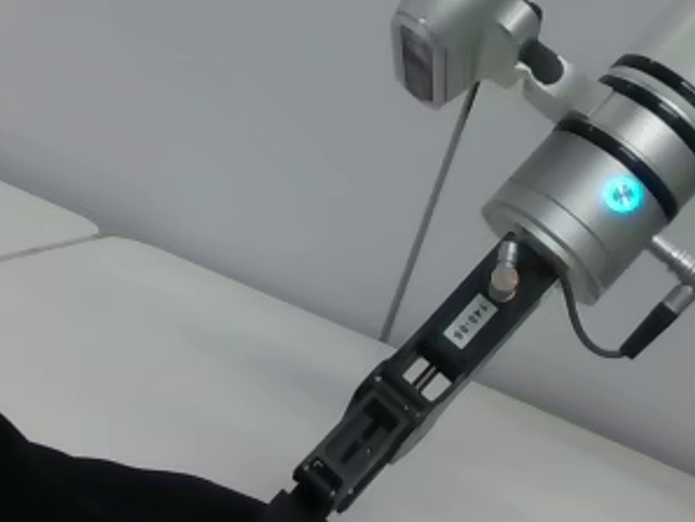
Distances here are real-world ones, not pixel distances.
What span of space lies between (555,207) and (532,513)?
224mm

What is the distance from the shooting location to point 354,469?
510 millimetres

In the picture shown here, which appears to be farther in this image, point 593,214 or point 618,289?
point 618,289

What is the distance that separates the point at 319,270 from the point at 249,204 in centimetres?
6.0

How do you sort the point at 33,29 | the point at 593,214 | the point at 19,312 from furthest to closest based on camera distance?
the point at 33,29, the point at 19,312, the point at 593,214

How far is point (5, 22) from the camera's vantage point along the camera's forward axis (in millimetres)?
904

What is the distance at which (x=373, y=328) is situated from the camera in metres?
0.871

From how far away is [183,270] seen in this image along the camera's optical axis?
87.6 cm

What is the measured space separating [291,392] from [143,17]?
0.283m

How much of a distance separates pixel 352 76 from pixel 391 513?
0.314m

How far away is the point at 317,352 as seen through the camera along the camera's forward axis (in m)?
0.805

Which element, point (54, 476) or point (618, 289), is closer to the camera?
point (54, 476)

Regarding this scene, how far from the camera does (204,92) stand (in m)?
0.877

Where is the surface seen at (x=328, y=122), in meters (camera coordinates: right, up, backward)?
(-0.011, 0.083, -0.859)

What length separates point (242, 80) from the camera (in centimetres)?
86.9

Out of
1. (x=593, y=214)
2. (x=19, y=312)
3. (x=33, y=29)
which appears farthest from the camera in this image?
(x=33, y=29)

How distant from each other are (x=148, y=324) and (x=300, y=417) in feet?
0.358

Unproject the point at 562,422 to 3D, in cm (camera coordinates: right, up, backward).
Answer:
(12.1, -9.1, -83.9)

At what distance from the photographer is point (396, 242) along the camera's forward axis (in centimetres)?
85.9

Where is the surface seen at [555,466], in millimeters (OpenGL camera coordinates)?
(105, -105, -756)

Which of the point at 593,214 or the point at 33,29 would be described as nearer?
the point at 593,214

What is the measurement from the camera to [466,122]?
0.836 meters

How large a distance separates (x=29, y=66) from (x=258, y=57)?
158mm
